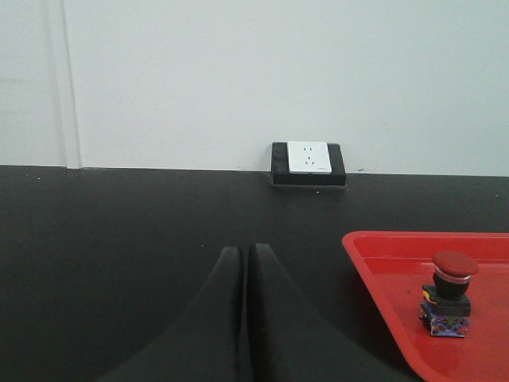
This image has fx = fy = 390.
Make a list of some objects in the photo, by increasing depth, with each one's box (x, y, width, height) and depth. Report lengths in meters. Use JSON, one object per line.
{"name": "red plastic tray", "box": [343, 232, 166, 150], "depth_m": 0.501}
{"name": "black power outlet box", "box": [271, 142, 75, 45], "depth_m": 0.793}

